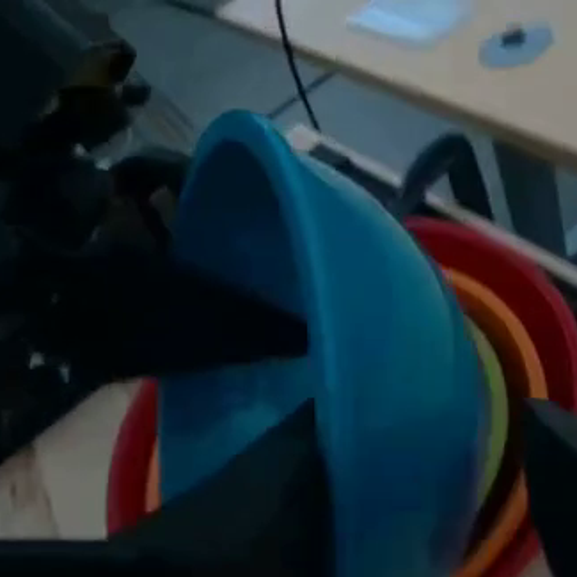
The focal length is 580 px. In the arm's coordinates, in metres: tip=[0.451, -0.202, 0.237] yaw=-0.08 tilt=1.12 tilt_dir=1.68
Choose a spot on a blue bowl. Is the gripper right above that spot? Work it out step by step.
Blue bowl: pixel (347, 265)
Spot straight below the gripper: (424, 420)
Offset right in the picture ≈ -0.002 m
Offset up in the picture ≈ 0.010 m
Picture right, in the arm's axes = (cos(yaw), sin(yaw)) = (cos(-0.08), sin(-0.08)) = (0.997, -0.080)
Picture up, in the arm's axes = (-sin(yaw), cos(yaw)) = (0.080, 0.997)
Move = offset right × picture right + offset up × picture up = -0.002 × (0.997, -0.080) + 0.010 × (0.080, 0.997) = (-0.001, 0.010) m
Target = tip + move = (0.451, -0.202) + (-0.001, 0.010) = (0.450, -0.192) m
Distance to move = √((-0.001)² + 0.010²) = 0.010 m
Lined up (within 0.02 m)? 0.010 < 0.02, so yes
